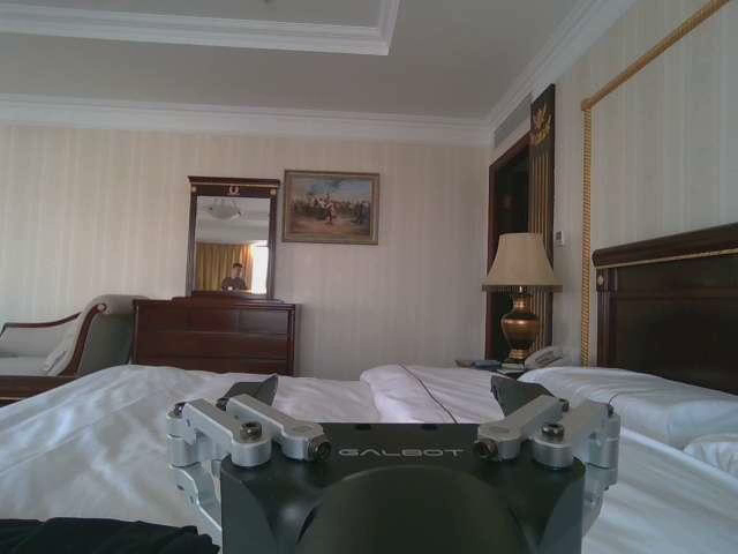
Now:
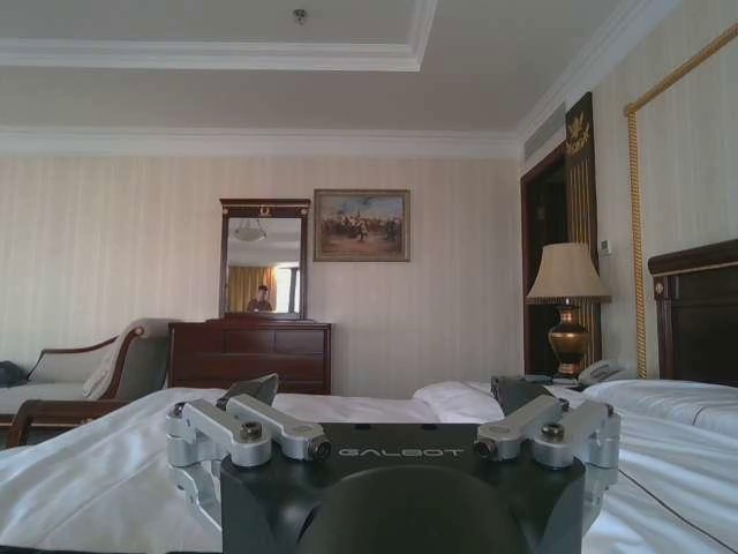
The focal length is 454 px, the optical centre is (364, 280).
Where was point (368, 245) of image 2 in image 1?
[336, 227]
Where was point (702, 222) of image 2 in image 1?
[641, 218]
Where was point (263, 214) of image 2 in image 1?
[232, 193]
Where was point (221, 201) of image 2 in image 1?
[190, 178]
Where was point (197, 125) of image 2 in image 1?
[166, 100]
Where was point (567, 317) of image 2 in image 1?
[520, 305]
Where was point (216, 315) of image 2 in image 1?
[182, 293]
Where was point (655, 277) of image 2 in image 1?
[598, 269]
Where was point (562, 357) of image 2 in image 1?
[513, 342]
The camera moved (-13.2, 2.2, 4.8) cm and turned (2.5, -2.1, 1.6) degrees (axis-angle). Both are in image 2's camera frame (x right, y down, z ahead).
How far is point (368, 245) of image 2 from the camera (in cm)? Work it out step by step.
In image 1: (336, 227)
Lens distortion: small
Without the rotation = (336, 227) rotated by (-2.5, 2.1, -1.6) degrees = (352, 248)
Disparity in x = 352 - 368 = -16 px
Pixels from centre = 352 - 364 = -12 px
Depth = (focal length * move right - pixels from centre * move ahead) / disparity = (454 * (-13.2) - (-12) * 4.8) / (-16) = (-5992.8 - (-57.6)) / (-16) = -5935.2 / (-16) = 370.9 cm
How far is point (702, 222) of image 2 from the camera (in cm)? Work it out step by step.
In image 1: (641, 218)
Lens distortion: small
Without the rotation = (641, 218) rotated by (-2.5, 2.1, -1.6) degrees = (661, 229)
Disparity in x = 661 - 702 = -41 px
Pixels from centre = 661 - 364 = 297 px
Depth = (focal length * move right - pixels from centre * move ahead) / disparity = (454 * (-13.2) - 297 * 4.8) / (-41) = (-5992.8 - 1425.6) / (-41) = -7418.4 / (-41) = 180.9 cm
